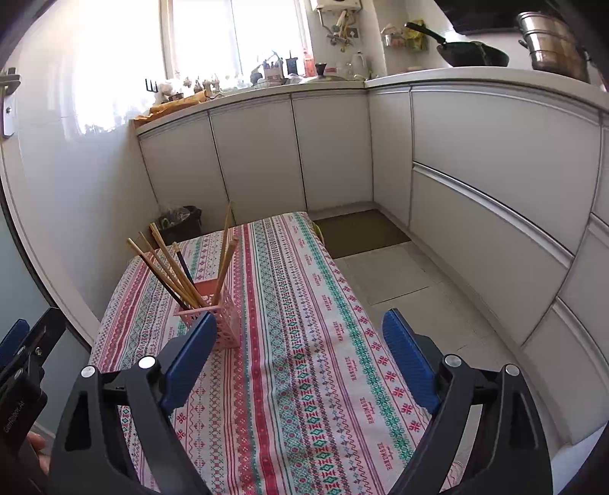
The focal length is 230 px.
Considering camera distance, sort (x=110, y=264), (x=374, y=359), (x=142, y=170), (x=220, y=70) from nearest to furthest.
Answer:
(x=374, y=359) < (x=110, y=264) < (x=142, y=170) < (x=220, y=70)

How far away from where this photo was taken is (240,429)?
0.788 feet

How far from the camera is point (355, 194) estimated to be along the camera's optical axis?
1.30 meters

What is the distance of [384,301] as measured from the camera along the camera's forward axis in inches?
31.71

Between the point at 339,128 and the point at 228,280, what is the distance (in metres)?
0.97

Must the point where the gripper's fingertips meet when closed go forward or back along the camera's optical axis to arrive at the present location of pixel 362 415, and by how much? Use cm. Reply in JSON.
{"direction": "forward", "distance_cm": 11.0}

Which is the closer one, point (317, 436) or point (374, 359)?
point (317, 436)

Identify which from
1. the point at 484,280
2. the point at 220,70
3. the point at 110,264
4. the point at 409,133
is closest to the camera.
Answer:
the point at 484,280

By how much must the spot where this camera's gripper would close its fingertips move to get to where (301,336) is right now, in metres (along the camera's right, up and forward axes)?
(0.001, -0.100, 0.235)

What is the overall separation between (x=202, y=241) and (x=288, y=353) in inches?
18.62

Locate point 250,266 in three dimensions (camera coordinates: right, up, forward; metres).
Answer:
(-0.119, -0.035, 0.547)

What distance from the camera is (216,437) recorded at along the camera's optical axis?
0.745ft

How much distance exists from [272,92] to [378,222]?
89.4 cm

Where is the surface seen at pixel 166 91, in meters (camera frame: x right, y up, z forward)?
(-0.935, 1.124, 1.153)

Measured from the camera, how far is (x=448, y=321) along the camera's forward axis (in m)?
0.67

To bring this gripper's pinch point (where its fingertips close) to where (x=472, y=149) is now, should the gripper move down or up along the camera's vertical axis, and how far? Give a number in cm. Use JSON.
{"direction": "up", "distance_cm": 34.0}

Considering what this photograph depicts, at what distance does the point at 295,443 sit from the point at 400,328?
0.24 m

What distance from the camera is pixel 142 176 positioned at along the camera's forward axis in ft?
3.08

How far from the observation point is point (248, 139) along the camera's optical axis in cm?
103.3

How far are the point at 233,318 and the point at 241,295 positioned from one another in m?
0.10

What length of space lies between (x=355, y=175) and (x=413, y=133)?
0.49 m

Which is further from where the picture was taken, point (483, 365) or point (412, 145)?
point (412, 145)

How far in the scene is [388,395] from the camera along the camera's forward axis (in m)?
0.26

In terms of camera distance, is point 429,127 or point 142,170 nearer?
point 429,127

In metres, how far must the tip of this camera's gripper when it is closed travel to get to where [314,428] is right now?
0.21

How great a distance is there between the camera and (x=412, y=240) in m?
1.06

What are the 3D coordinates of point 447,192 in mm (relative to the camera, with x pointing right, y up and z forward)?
(514, 209, 687)
